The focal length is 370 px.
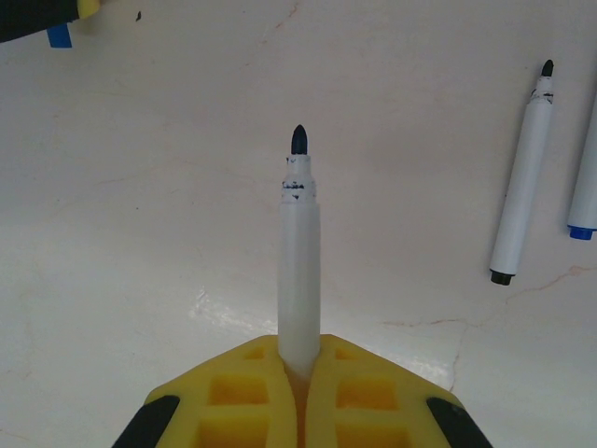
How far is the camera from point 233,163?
18.0 centimetres

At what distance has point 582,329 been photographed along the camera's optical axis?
0.153 m

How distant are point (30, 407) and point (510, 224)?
12.29 inches

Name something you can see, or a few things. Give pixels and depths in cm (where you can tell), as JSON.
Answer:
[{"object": "white pen barrel", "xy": [299, 271], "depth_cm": 7.4}, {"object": "blue band", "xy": [581, 232]}]

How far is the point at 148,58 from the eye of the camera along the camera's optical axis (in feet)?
0.598

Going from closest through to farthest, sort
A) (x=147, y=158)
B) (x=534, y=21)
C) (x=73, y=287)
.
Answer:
1. (x=534, y=21)
2. (x=147, y=158)
3. (x=73, y=287)

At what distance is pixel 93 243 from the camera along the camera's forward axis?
210 mm

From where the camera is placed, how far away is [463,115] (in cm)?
15.1

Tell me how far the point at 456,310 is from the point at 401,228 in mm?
45

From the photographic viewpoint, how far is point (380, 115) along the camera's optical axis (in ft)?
0.523

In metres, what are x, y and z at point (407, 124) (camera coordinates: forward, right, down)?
(0.157, 0.048, -0.043)

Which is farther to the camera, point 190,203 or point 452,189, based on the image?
point 190,203

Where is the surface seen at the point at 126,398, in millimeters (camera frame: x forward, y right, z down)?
(223, -104, 107)

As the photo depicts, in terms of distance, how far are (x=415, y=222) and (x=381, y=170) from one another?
2.8 cm

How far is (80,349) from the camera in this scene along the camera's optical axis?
22.7 centimetres

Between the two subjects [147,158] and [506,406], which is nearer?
[506,406]

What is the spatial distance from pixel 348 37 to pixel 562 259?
5.10 inches

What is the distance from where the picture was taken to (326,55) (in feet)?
0.528
